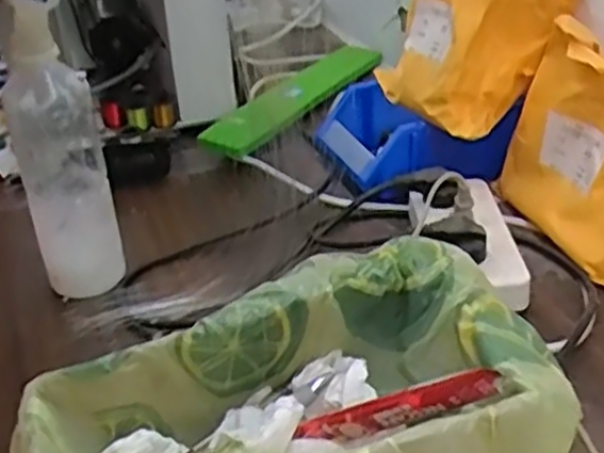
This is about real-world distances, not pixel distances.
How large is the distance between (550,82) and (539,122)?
35 mm

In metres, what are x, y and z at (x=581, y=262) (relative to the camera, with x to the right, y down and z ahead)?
(0.221, 0.029, 0.612)

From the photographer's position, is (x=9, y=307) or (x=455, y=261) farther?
(x=9, y=307)

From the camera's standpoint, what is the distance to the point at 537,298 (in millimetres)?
596

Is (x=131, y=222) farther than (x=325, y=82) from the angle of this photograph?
No

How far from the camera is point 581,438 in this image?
1.562 ft

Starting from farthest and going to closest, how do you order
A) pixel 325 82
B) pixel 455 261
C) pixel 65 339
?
pixel 325 82
pixel 65 339
pixel 455 261

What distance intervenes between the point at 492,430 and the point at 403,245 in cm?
13.3

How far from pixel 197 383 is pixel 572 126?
15.01 inches

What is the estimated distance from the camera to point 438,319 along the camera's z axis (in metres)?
0.43

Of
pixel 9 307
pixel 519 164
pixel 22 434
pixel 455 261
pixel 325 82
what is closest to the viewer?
pixel 22 434

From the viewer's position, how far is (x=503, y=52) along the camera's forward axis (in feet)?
2.18

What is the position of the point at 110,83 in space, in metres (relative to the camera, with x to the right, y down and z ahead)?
(-0.214, -0.159, 0.876)

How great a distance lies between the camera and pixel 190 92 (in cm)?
83.3

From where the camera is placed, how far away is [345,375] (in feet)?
1.45

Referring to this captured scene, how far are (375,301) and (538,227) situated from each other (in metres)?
0.26

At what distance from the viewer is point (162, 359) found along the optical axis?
426 mm

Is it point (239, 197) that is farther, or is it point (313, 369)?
point (239, 197)

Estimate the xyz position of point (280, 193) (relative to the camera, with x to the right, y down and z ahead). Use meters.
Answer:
(-0.020, -0.030, 0.719)

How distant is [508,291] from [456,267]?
15.0 centimetres

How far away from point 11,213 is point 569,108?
20.38 inches

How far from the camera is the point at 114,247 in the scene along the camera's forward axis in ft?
2.10

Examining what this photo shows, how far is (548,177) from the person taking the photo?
66.5 centimetres
